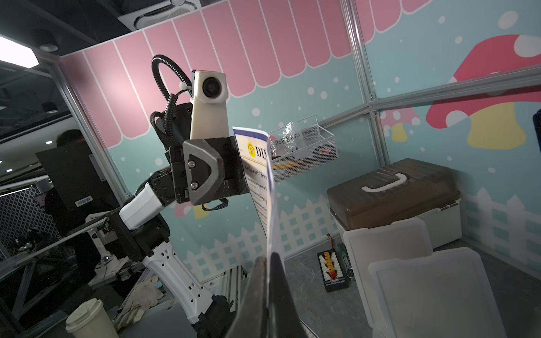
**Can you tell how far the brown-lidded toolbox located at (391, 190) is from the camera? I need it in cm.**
about 54.2 centimetres

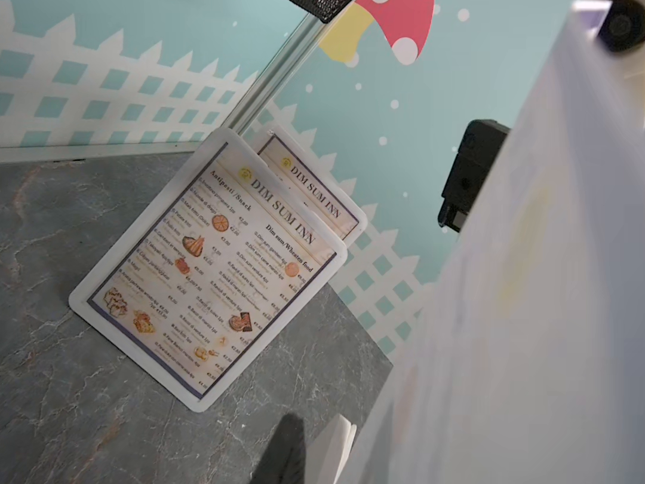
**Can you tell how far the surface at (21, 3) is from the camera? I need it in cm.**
about 36.3 centimetres

